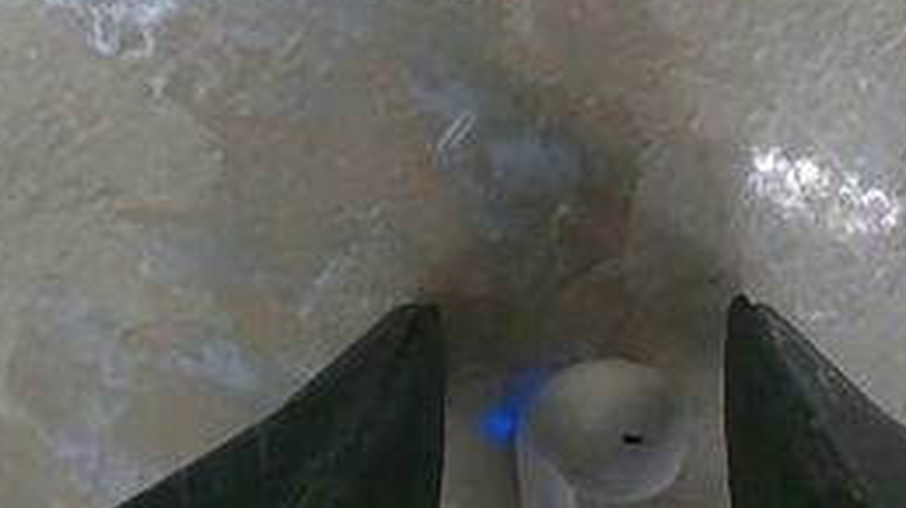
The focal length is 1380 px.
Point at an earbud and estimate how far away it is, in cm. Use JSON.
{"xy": [606, 432], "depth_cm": 15.4}
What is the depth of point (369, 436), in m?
0.103
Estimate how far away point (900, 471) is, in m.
0.095
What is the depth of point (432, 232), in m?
0.147
